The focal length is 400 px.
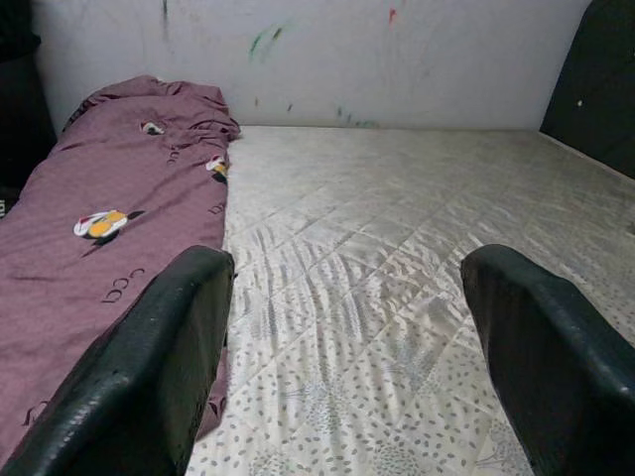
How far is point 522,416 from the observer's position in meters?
0.078

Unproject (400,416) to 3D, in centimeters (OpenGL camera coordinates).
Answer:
(10.2, -22.6, -50.2)

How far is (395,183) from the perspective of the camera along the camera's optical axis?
1.070 metres

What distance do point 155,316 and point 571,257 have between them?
95.0cm

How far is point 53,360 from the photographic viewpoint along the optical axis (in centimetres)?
50.6

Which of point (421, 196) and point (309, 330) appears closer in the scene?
point (309, 330)

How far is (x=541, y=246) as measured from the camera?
2.830ft

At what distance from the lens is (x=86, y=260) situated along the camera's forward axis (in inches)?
27.07

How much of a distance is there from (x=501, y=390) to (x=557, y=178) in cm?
131.5

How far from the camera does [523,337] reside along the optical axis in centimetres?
7.7

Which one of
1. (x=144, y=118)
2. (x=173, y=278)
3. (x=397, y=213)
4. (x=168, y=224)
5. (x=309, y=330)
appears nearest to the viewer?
(x=173, y=278)

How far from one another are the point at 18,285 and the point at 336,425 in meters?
0.535

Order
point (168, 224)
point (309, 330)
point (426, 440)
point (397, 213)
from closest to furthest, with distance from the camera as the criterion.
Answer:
point (426, 440) < point (309, 330) < point (168, 224) < point (397, 213)

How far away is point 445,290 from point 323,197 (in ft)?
1.262

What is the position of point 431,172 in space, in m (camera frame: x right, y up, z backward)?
(0.326, 0.182, -1.163)

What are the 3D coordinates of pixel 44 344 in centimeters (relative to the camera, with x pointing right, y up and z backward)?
(-35.9, -14.3, -52.6)

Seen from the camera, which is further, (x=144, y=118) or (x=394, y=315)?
(x=144, y=118)

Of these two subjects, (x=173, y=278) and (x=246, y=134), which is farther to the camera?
(x=246, y=134)

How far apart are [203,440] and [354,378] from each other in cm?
20.4

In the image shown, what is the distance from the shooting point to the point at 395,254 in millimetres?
795

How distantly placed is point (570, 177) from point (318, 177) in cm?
77.7

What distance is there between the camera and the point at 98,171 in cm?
93.4

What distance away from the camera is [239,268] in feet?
2.377
